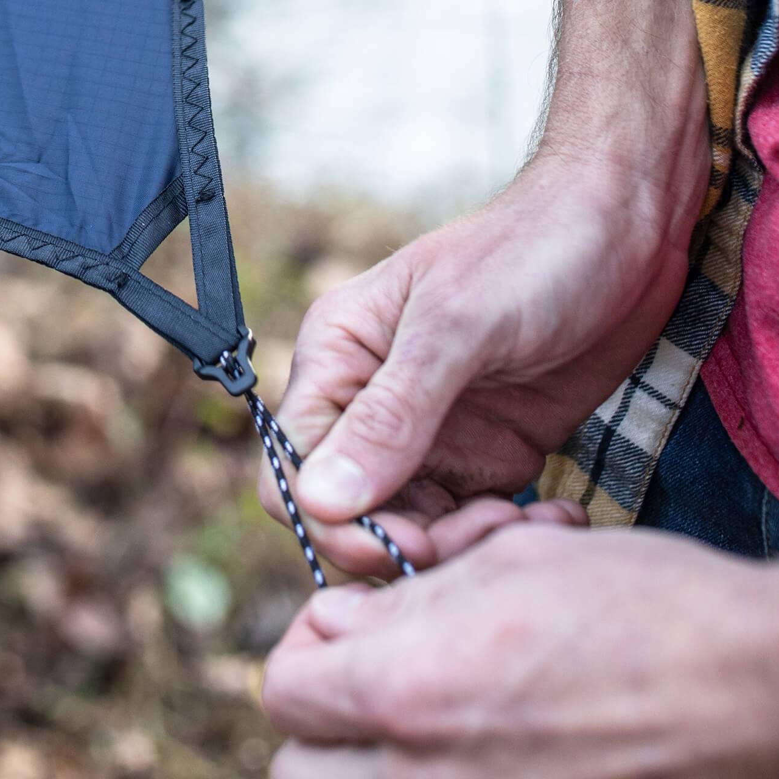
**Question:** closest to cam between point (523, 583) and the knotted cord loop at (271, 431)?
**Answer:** Closer: point (523, 583)

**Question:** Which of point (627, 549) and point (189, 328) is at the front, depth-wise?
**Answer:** Going with point (627, 549).

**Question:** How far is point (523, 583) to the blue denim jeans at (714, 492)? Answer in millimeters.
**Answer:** Looks like 172 mm.

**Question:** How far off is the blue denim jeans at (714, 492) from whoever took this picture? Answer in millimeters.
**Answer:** That's 518 mm.

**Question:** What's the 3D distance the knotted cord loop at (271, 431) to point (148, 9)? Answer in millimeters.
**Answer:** About 173 mm, straight-line.

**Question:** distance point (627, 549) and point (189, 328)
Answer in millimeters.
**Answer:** That's roughly 193 mm.

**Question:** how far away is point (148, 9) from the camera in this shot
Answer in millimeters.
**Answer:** It's about 555 mm away.

